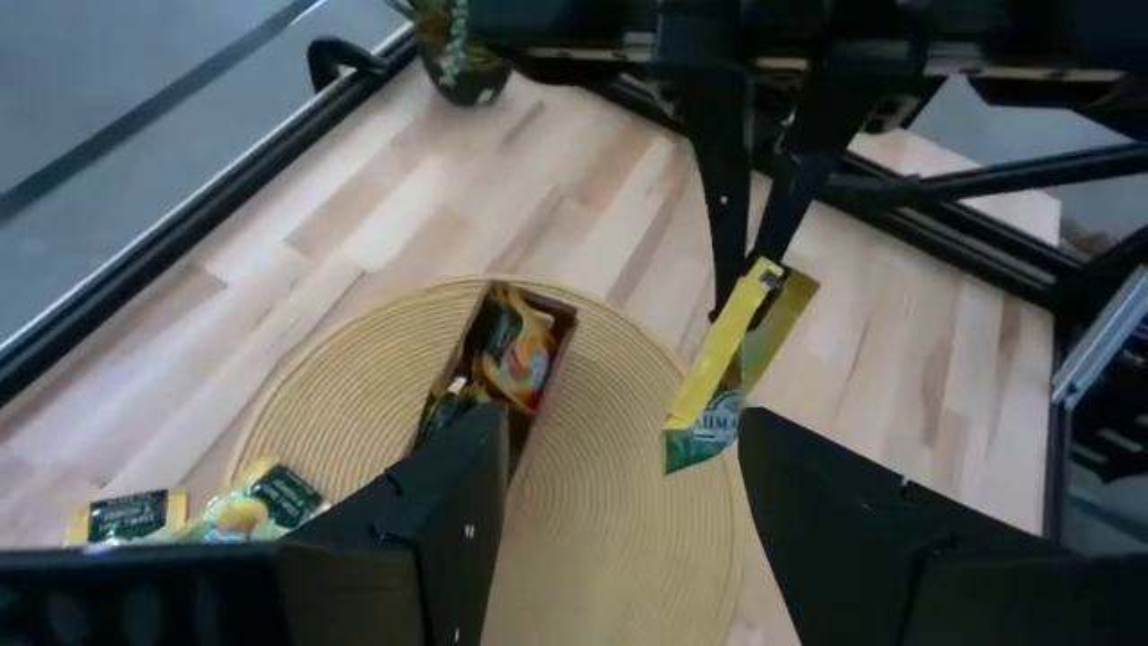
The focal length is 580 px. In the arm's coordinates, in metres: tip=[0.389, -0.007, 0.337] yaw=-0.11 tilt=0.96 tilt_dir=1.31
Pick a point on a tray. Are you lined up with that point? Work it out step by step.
Tray: at (512, 366)
Spot straight below the gripper: (492, 634)
Error right in the image ≈ -0.006 m, ignoring height (the point only appears right of the landing spot because of the viewpoint)
Error up in the image ≈ 0.155 m
Image right, in the arm's axes = (cos(yaw), sin(yaw)) = (cos(-0.11), sin(-0.11)) = (0.994, -0.110)
Image up, in the arm's axes = (-sin(yaw), cos(yaw)) = (0.110, 0.994)
Move = error right × image right + error up × image up = -0.006 × (0.994, -0.110) + 0.155 × (0.110, 0.994) = (0.011, 0.155) m
Target = tip + move = (0.389, -0.007) + (0.011, 0.155) = (0.400, 0.148) m
Length of the move = √(0.011² + 0.155²) = 0.155 m
Lined up (within 0.02 m)? 0.155 ≥ 0.02, so no
